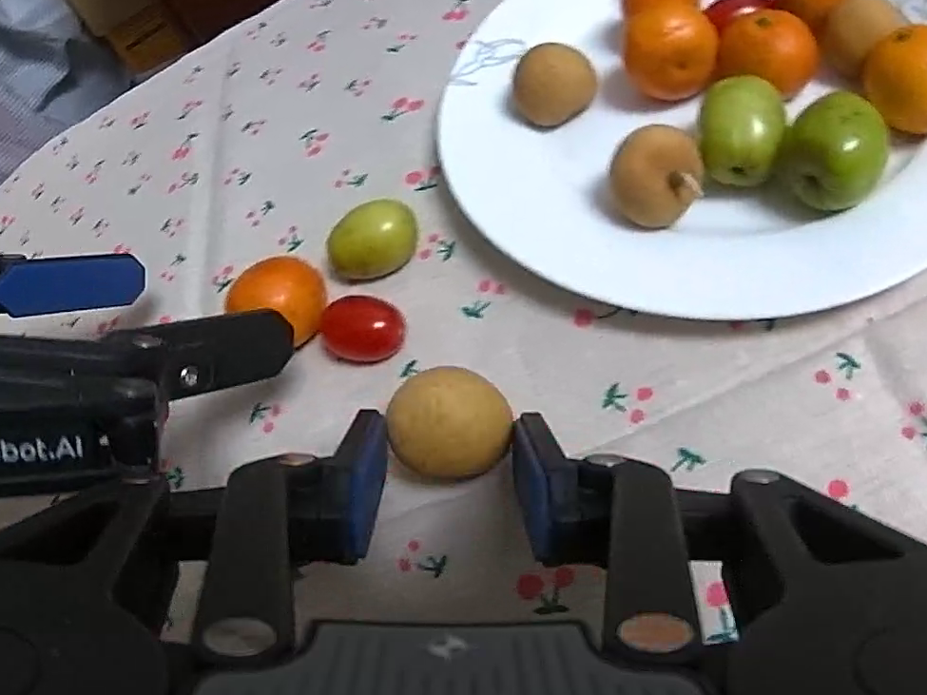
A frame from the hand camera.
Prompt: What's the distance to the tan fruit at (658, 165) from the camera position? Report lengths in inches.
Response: 7.2 in

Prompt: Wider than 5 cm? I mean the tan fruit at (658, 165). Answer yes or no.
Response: no

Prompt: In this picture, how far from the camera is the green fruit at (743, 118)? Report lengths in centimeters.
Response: 18.2 cm

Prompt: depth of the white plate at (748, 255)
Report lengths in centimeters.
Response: 17.6 cm

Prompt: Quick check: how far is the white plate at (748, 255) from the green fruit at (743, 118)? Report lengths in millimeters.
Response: 39 mm

